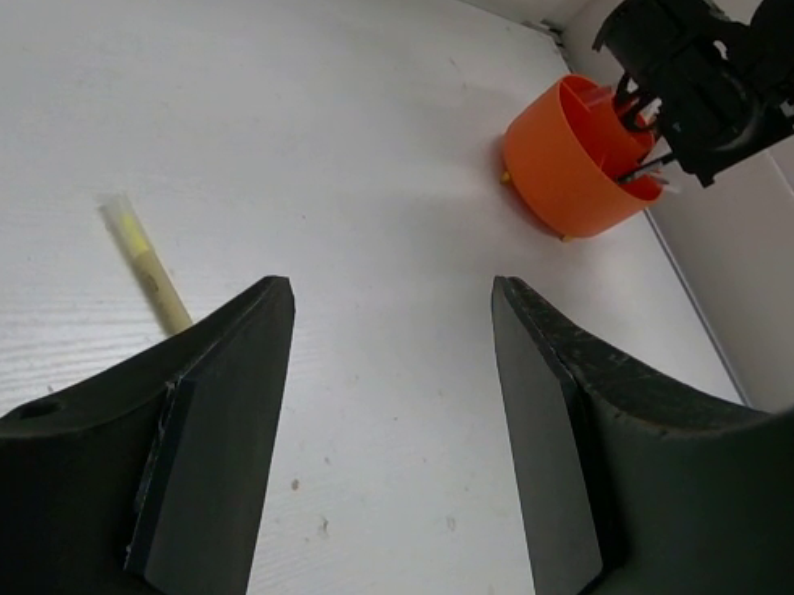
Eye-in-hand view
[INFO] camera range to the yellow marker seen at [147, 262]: 13.7 inches
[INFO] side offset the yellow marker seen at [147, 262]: 5.6 inches to the left
